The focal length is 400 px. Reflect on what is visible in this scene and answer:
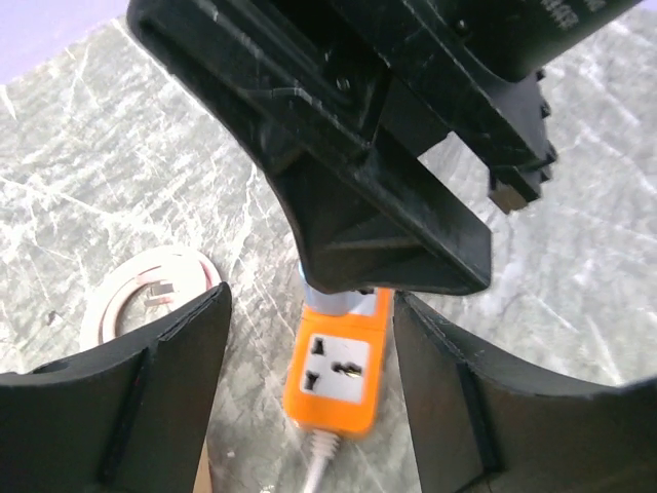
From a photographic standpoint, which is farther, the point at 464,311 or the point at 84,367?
the point at 464,311

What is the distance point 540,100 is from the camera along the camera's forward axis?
3.93 inches

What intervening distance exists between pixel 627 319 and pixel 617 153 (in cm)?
15.4

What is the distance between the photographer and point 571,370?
0.24 meters

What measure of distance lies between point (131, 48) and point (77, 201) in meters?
0.22

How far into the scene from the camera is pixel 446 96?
82 millimetres

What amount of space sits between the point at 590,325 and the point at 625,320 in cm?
2.3

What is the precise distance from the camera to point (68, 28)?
0.46 metres

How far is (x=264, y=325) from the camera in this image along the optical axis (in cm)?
26.9

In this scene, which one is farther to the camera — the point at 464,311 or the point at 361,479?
the point at 464,311

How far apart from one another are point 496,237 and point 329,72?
0.814ft

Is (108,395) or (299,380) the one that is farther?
(299,380)

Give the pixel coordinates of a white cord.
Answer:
(315,457)

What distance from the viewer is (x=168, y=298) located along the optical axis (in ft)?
0.93

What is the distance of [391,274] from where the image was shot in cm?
13.5

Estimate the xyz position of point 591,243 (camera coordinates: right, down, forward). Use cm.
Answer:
(19.1, -0.4, 28.8)

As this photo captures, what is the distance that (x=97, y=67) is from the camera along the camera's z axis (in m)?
0.44

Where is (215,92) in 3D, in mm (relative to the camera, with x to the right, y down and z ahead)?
(-23, -32, 82)
